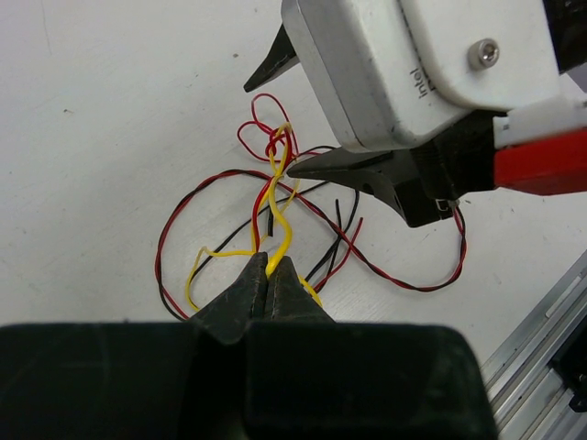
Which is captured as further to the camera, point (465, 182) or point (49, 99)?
point (49, 99)

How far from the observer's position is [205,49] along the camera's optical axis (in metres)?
0.45

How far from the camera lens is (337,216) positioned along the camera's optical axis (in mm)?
429

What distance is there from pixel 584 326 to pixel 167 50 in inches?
24.54

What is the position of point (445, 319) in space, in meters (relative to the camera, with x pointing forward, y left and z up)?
(0.424, -0.188, -0.114)

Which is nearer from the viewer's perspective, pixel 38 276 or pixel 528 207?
pixel 38 276

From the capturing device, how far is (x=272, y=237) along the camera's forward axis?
0.41 meters

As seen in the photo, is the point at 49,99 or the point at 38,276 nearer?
the point at 38,276

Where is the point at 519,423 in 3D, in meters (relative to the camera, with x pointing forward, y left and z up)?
(0.417, -0.273, -0.234)

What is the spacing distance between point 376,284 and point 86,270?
1.044 feet

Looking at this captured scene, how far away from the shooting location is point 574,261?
46.8cm

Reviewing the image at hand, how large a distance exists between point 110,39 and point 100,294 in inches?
11.82

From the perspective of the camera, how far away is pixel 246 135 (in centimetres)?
43.1

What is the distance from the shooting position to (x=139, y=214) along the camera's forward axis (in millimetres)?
394

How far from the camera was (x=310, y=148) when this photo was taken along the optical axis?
0.44 meters

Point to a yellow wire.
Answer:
[287,236]

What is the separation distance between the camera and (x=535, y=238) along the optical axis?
1.524 ft
